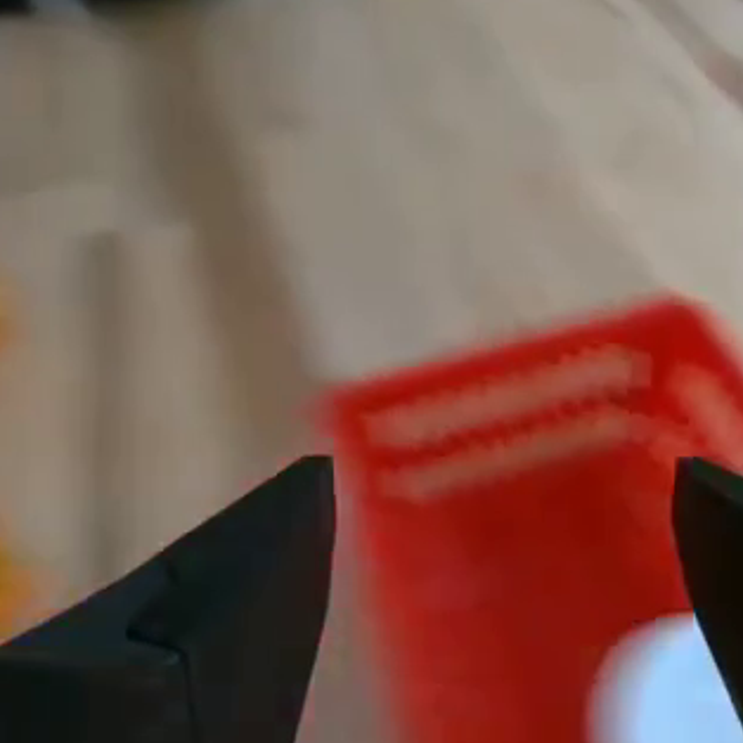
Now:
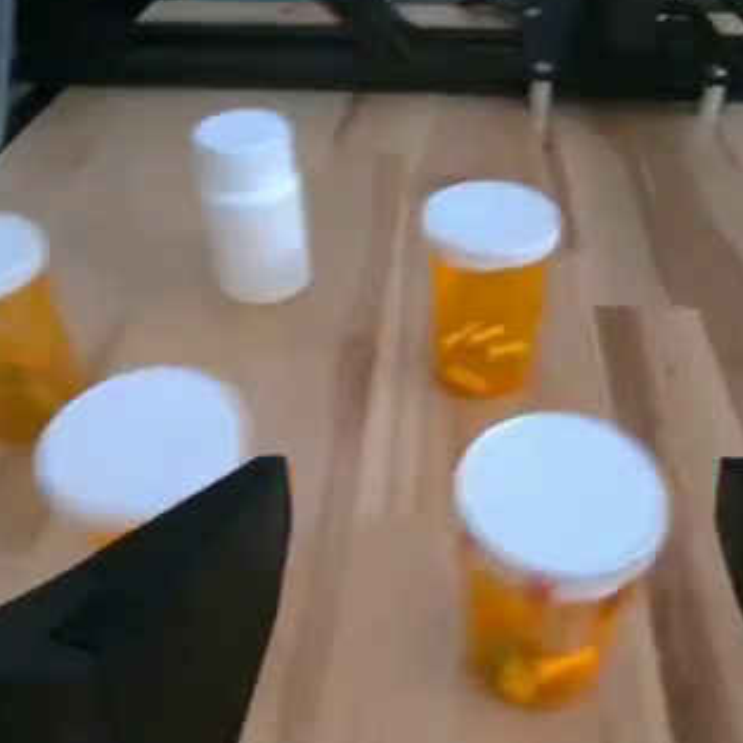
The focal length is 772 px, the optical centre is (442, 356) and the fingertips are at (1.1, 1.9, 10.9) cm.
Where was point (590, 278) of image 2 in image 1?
[78, 207]
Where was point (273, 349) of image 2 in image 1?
out of view
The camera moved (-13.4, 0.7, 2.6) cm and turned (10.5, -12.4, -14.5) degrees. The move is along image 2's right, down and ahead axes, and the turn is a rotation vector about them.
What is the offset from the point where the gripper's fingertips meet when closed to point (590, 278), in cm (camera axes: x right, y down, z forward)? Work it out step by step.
Same point in image 1: (78, 207)
Lens distortion: small
Corrected for the turn = (78, 207) rotated by (-10.5, 12.4, 14.5) degrees = (298, 296)
Shift in x = 298 - 590 = -292 px
Pixels from centre = 298 - 442 = -144 px
Depth = (focal length * move right - pixels from centre * move ahead) / shift = (772 * (-13.4) - (-144) * 2.6) / (-292) = (-10344.8 - (-374.4)) / (-292) = -9970.4 / (-292) = 34.1 cm
Right of the camera = (x - centre x) * depth / focal length = (590 - 442) * 34.1 / 772 = 6.5 cm
Down from the camera = (y - centre y) * depth / focal length = (278 - 356) * 34.1 / 772 = -3.4 cm
From the fingertips = (right, down, depth) - fingertips = (6.5, -3.4, 34.1) - (1.1, 1.9, 10.9) = (5.4, -5.3, 23.2) cm
If I closed now, would that point be between the fingertips? no
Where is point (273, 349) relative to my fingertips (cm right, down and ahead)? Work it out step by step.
Same point in image 1: out of view, so can't triangulate
Depth by eye: about 30.2 cm
Right of the camera = (x - centre x) * depth / focal length = (273 - 442) * 30.2 / 772 = -6.6 cm
Down from the camera = (y - centre y) * depth / focal length = (349 - 356) * 30.2 / 772 = -0.3 cm
From the fingertips = (right, down, depth) - fingertips = (-6.6, -0.3, 30.2) - (1.1, 1.9, 10.9) = (-7.7, -2.2, 19.3) cm
If I closed now, would that point be between the fingertips? no
